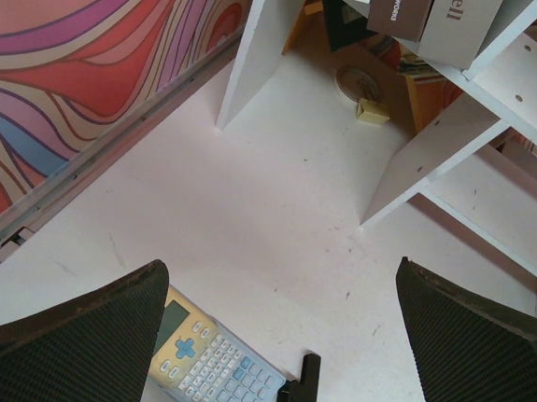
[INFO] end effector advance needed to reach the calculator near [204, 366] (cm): 4.0
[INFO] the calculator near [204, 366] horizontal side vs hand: left
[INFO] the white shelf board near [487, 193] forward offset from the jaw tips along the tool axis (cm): 23.9
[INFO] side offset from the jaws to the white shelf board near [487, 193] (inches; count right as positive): 10.1
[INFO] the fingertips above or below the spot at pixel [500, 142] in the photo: below
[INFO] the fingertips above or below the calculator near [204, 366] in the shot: above
